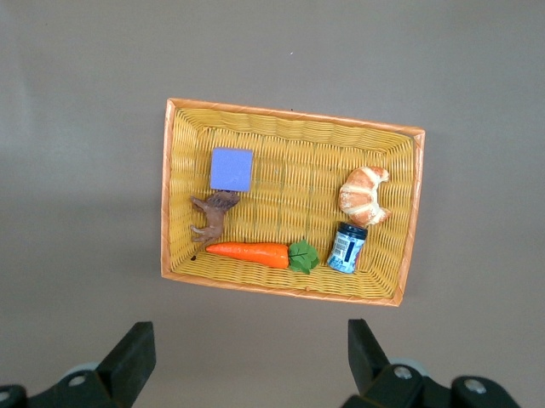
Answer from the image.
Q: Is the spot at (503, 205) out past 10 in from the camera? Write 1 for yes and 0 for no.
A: 1
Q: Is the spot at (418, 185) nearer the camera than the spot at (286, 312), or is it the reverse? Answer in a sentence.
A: That's the spot at (418, 185).
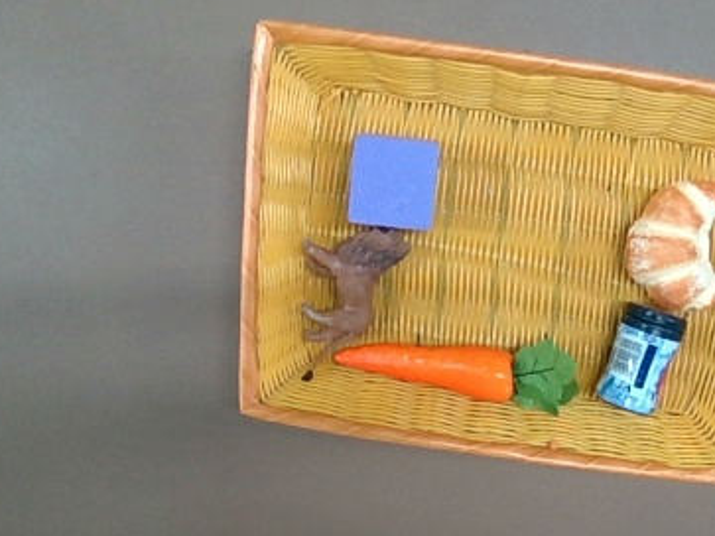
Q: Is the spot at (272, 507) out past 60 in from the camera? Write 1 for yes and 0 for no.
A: 0
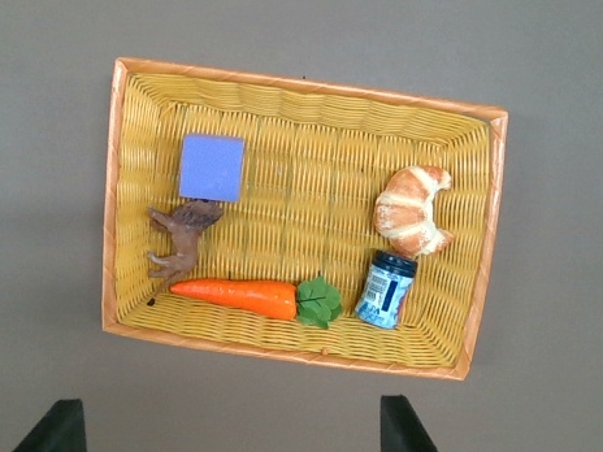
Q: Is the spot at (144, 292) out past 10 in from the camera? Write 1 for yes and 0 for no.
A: 1
